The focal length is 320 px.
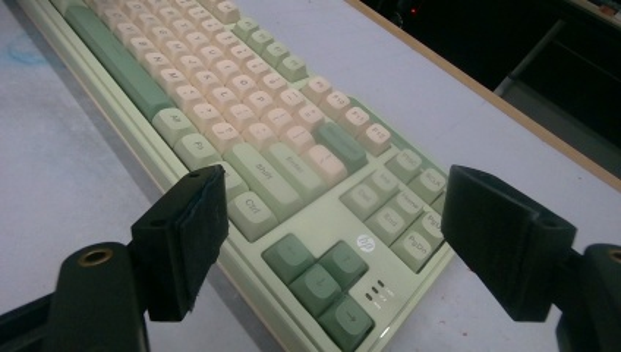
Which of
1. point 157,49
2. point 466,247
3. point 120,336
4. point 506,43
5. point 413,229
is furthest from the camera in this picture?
point 506,43

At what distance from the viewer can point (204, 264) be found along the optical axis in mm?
82

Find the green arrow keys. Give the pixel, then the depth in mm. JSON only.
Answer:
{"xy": [318, 283], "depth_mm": 140}

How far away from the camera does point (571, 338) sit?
6.1 cm

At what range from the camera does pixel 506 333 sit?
18.8cm

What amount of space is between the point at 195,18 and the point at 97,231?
17.7 cm

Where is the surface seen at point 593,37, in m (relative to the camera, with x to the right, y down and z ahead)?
(1.065, -0.519, 1.188)

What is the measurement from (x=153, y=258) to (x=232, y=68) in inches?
7.13

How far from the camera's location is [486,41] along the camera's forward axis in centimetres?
149.6

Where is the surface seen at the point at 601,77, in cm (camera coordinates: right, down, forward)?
(113.5, -38.5, 123.4)

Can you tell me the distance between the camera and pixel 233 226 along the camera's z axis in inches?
6.04

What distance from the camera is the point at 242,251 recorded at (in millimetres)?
147

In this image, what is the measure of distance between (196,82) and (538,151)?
0.36 m

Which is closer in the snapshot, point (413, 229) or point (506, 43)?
point (413, 229)

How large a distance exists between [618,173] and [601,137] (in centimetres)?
16.7

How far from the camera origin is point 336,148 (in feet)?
0.64

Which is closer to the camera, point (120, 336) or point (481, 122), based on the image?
point (120, 336)

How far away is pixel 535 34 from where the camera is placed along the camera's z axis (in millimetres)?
1326
